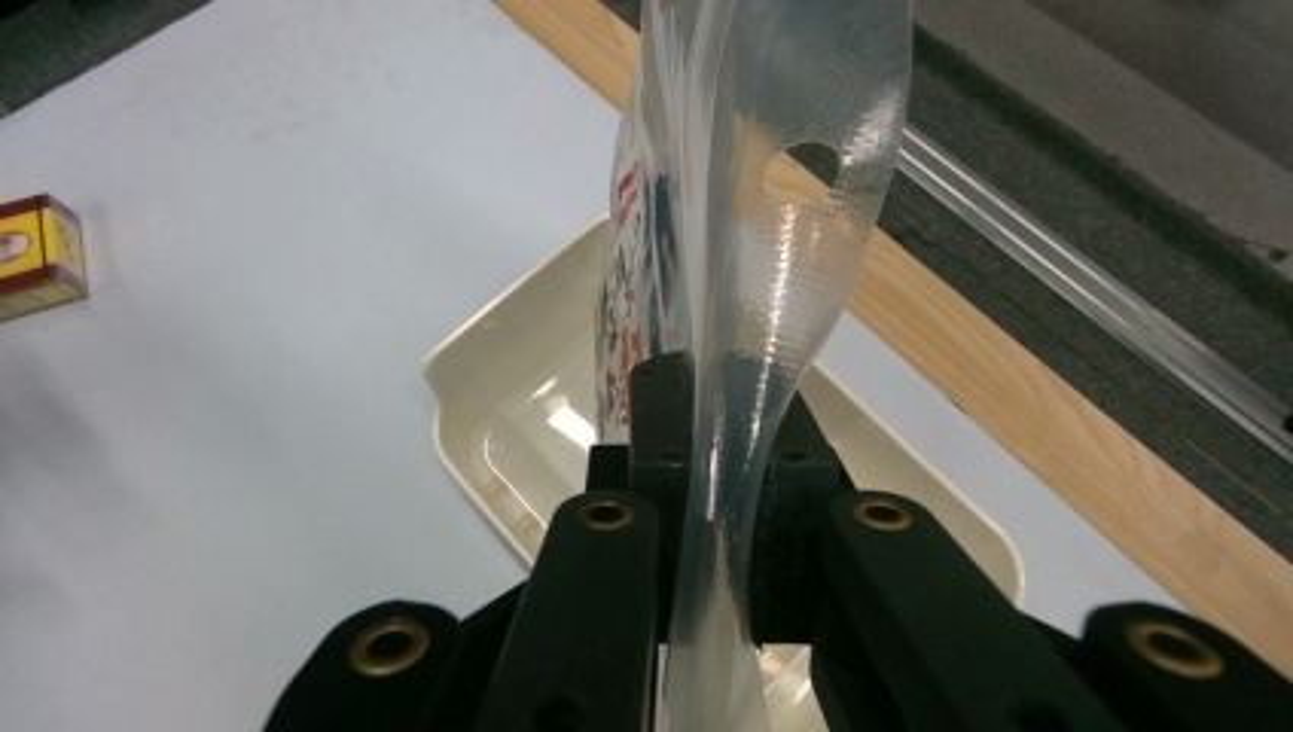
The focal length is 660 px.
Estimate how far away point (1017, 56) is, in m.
1.232
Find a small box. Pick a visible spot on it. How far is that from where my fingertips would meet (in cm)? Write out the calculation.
Where the fingertips would meet: pixel (697, 404), depth ≈ 11.2 cm
Small box: pixel (41, 257), depth ≈ 36.1 cm
Ahead = object depth - fingertip depth = 36.1 - 11.2 = 24.9 cm
Right of the fingertips ≈ -34.0 cm
Down from the fingertips ≈ -6.6 cm
Total distance = √(ahead² + right² + down²) = √(24.9² + (-34.0)² + (-6.6)²) = 42.7 cm
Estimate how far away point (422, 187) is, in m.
0.410
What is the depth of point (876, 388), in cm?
37.1
